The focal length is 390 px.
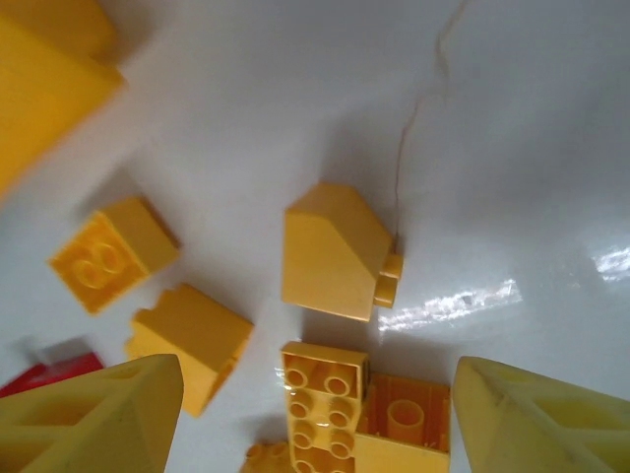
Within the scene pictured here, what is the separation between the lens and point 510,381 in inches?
3.03

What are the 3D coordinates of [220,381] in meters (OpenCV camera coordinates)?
(-0.039, 0.061, 0.161)

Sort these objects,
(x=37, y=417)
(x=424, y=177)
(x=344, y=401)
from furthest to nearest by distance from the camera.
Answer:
(x=344, y=401) > (x=424, y=177) > (x=37, y=417)

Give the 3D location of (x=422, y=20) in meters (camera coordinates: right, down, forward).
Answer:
(0.031, -0.061, 0.108)

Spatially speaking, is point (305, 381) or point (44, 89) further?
point (305, 381)

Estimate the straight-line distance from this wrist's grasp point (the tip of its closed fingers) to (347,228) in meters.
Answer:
0.042

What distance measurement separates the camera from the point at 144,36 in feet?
0.451

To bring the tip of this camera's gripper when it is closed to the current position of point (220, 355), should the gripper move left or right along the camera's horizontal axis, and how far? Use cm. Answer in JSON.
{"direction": "left", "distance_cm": 3.8}

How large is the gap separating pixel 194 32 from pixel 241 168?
0.049 meters

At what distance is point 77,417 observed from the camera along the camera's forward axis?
0.239ft

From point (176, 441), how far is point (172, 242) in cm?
13.3

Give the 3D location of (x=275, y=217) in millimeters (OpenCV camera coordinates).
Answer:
(-14, -7, 148)

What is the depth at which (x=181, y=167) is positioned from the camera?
153 millimetres

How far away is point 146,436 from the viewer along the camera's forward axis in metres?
0.077

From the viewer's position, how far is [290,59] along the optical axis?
0.406ft

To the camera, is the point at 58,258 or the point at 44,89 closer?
the point at 44,89

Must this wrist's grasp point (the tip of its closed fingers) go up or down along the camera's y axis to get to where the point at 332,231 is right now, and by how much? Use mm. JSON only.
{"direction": "up", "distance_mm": 35}

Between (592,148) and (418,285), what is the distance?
0.216ft

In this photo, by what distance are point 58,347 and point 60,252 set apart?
10.2 centimetres

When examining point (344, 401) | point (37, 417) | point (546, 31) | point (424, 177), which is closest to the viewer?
point (37, 417)

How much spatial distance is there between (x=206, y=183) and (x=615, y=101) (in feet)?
0.435

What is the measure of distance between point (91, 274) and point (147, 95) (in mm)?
79

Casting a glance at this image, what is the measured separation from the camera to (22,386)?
226 mm

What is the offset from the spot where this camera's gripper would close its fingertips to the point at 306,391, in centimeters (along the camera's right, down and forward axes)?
(-0.4, 2.7, 5.8)

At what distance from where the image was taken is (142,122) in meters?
0.151

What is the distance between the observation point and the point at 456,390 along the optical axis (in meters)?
0.094

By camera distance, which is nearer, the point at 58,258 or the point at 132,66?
the point at 132,66
